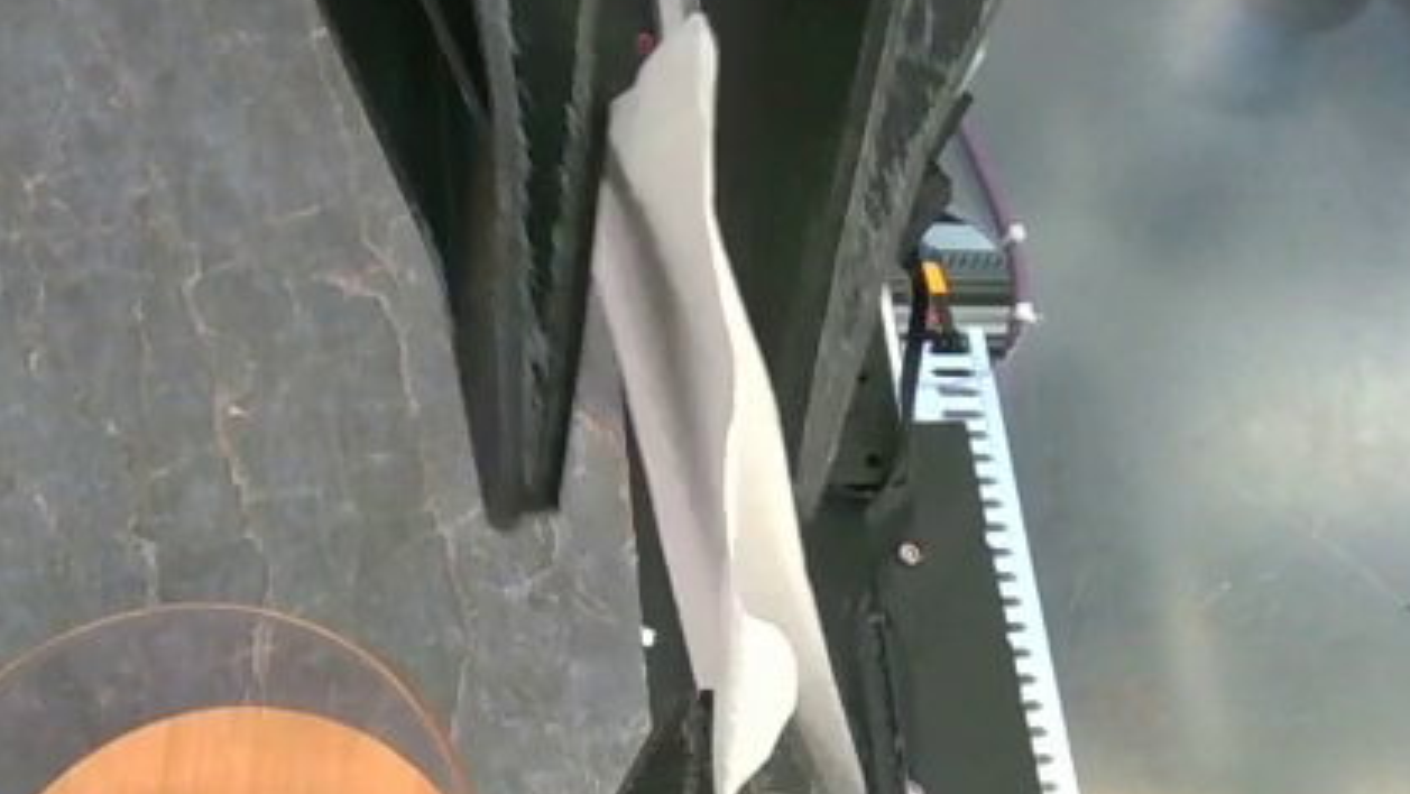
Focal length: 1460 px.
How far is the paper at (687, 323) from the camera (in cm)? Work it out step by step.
Physical size ≈ 5.7 cm
Endpoints: (638, 77), (773, 743)
Apparent size = sqrt((773 - 638)^2 + (743 - 77)^2) = 680 px
Depth = focal length * physical size / apparent size = 1460 * 5.7 / 680 = 12.2 cm
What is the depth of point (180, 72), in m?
0.631
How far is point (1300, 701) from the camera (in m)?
0.587
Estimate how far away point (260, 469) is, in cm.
55.5
